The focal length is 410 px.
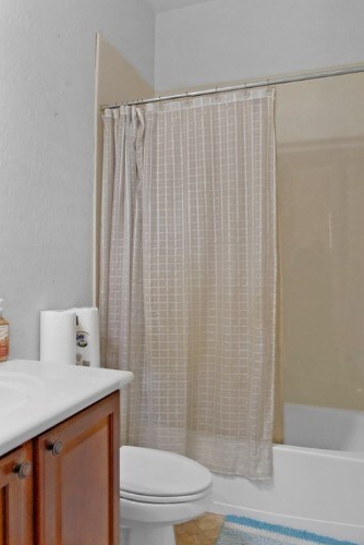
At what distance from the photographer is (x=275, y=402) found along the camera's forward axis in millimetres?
2054

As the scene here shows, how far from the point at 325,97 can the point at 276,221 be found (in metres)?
1.16

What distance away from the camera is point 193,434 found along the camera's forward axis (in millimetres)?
2062

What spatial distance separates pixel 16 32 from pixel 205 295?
4.45 feet

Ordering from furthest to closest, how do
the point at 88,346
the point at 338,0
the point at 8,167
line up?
the point at 338,0, the point at 88,346, the point at 8,167

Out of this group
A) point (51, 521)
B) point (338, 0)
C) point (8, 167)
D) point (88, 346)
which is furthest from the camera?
point (338, 0)

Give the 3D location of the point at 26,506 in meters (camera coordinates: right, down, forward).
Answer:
(-0.32, 0.48, 0.87)

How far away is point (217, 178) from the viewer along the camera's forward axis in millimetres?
1937

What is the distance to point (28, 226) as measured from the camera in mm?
1557

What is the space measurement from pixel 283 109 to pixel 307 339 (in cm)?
147

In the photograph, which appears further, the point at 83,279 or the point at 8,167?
the point at 83,279

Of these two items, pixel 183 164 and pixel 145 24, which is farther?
pixel 145 24

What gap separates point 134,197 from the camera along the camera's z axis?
81.1 inches

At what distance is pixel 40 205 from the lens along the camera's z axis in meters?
1.62

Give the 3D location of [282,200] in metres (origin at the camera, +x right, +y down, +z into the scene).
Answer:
(0.64, -0.47, 2.63)

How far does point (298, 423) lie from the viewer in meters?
2.58

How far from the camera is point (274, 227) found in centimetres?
187

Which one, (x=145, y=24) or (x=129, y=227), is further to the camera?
(x=145, y=24)

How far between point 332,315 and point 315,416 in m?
0.62

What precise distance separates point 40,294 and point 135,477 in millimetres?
792

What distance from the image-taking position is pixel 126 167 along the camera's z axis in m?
2.04

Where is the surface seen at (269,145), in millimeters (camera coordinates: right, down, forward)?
(396, -579, 1838)

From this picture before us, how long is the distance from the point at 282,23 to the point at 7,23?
1.83 metres
